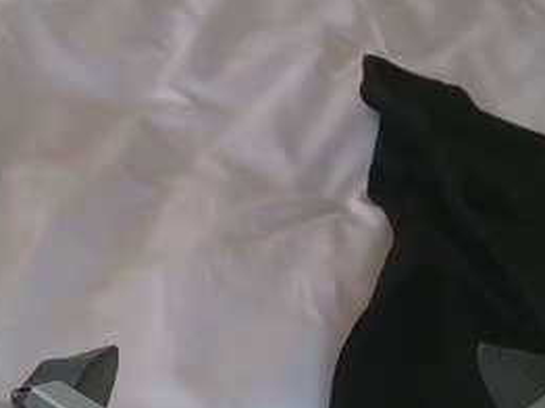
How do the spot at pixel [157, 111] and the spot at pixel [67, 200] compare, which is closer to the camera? I'd say the spot at pixel [67, 200].
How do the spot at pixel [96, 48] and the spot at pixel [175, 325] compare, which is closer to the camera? I'd say the spot at pixel [175, 325].
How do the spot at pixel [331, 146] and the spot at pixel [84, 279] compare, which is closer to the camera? I'd say the spot at pixel [84, 279].
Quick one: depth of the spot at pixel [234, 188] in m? It's roughly 0.484 meters from the lens.
